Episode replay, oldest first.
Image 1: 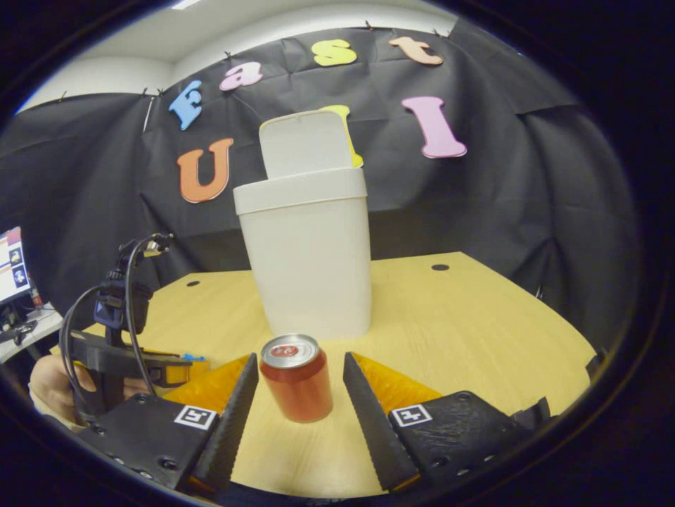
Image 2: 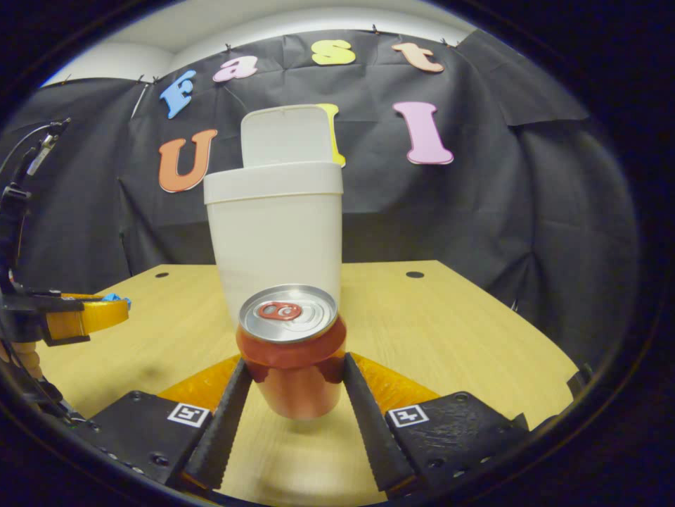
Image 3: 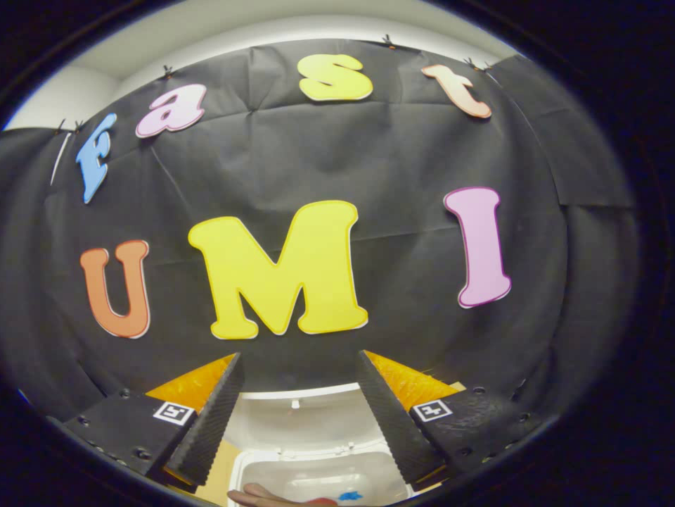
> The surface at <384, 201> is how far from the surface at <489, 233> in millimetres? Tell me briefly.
Estimated: 263 millimetres.
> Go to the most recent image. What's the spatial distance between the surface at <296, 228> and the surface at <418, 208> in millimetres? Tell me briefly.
Roughly 252 millimetres in a straight line.
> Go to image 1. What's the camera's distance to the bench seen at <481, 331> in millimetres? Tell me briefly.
303 millimetres from the camera.
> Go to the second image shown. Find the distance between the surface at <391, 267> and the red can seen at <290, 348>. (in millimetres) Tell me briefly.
Around 630 millimetres.
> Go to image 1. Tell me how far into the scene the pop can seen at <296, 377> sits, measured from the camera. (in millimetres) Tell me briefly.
159 millimetres.
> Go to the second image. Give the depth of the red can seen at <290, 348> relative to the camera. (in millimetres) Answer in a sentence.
It's roughly 95 millimetres from the lens.
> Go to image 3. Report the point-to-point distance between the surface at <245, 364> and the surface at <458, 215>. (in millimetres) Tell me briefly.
Approximately 591 millimetres.
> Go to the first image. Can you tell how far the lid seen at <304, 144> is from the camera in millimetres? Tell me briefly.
About 434 millimetres.
